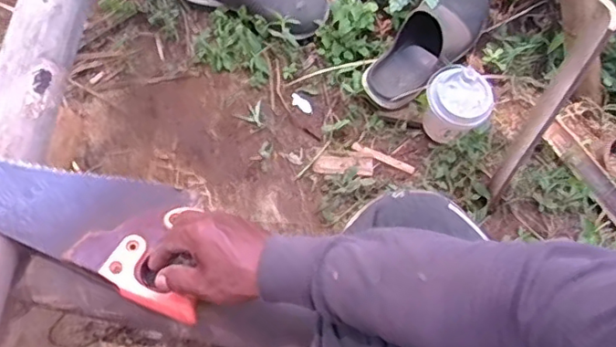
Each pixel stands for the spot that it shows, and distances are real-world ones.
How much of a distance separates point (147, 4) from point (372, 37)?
38.8 centimetres

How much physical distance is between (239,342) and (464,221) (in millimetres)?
279

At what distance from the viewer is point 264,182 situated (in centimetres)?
85.7

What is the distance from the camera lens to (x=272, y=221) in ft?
2.702

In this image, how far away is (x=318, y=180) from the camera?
0.855m

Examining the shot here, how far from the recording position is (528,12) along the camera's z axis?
36.13 inches

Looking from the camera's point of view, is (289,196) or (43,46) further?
(289,196)

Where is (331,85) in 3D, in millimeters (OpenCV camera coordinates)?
(38, -142, 924)

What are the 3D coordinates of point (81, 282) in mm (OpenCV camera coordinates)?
(-233, 112, 602)

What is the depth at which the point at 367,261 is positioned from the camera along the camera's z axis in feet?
1.530

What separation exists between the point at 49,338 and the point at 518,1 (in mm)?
846

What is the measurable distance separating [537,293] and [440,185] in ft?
1.475

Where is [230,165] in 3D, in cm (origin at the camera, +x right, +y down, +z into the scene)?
(-11.6, -1.2, 86.8)

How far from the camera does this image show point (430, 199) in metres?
0.545

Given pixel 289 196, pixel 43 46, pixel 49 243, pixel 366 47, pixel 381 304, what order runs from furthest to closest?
pixel 366 47 → pixel 289 196 → pixel 43 46 → pixel 49 243 → pixel 381 304

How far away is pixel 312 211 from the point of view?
832 millimetres

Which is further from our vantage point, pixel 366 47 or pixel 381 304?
pixel 366 47

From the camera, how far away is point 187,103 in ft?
3.002

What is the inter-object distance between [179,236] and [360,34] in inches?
21.78

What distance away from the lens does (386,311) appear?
45.3 cm

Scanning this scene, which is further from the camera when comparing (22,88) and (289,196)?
(289,196)

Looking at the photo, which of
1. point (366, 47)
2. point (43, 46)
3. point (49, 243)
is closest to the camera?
point (49, 243)

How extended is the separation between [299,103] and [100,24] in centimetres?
36.6
